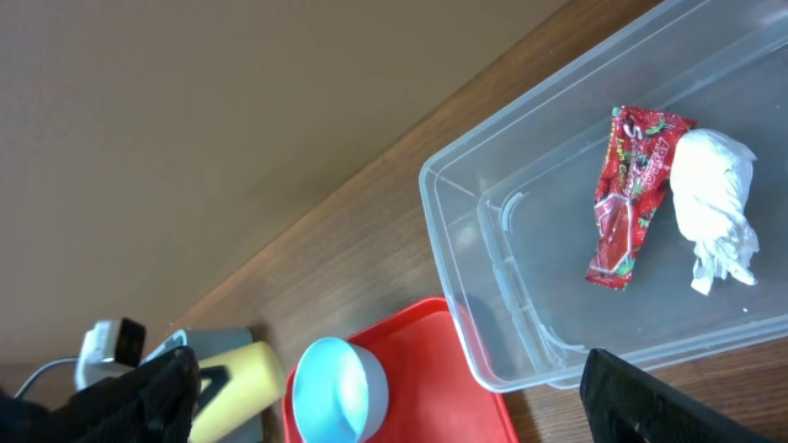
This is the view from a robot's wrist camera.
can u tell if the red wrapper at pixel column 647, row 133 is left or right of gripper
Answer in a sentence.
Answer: To reach the red wrapper, the hand has to go right.
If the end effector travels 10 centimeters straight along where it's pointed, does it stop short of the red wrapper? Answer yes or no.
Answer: Yes.
